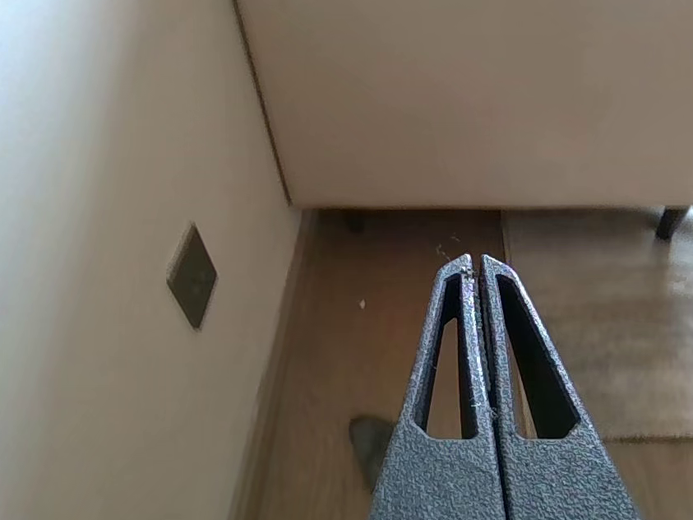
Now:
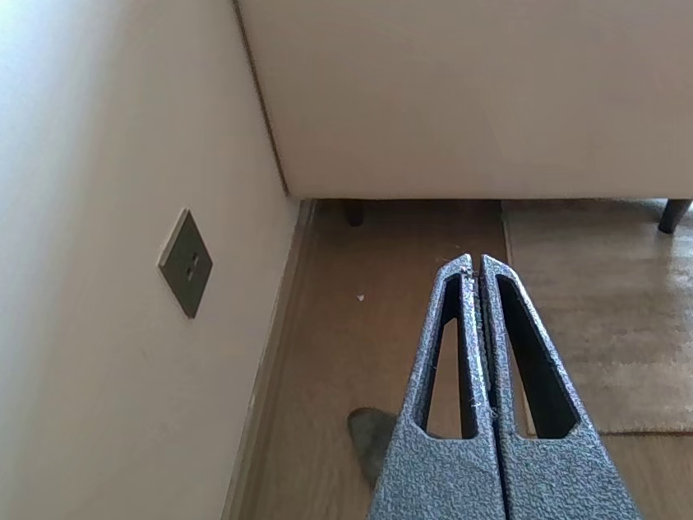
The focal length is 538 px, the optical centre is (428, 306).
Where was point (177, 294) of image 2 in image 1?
[183, 307]
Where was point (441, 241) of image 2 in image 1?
[441, 249]
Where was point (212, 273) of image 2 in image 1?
[216, 285]
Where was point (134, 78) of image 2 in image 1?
[142, 100]
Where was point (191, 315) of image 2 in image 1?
[196, 326]
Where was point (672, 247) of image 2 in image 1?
[670, 254]
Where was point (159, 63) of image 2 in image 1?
[166, 84]
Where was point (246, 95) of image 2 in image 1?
[249, 108]
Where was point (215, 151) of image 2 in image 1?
[220, 166]
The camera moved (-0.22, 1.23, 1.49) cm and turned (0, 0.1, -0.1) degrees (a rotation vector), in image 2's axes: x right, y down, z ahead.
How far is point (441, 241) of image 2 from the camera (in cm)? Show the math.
In image 1: (441, 249)
Lens distortion: small
With the camera's turn undone = (441, 249) rotated by (0, -0.1, 0.1) degrees = (440, 249)
Disparity in y = 249 - 241 = 8 px, too small to triangulate
Depth by eye: about 108.7 cm
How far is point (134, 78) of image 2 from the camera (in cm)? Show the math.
In image 1: (142, 100)
Lens distortion: small
With the camera's turn undone = (142, 100) rotated by (0, -0.1, 0.1) degrees = (141, 99)
Disparity in y = 99 - 78 = 21 px
Pixels from centre = 99 - 306 = -207 px
Depth = (focal length * move down - pixels from centre * move ahead) / disparity = (538 * 1.23 - (-207) * 1.49) / 21 = (661.74 - (-308.43)) / 21 = 970.17 / 21 = 46.2 cm
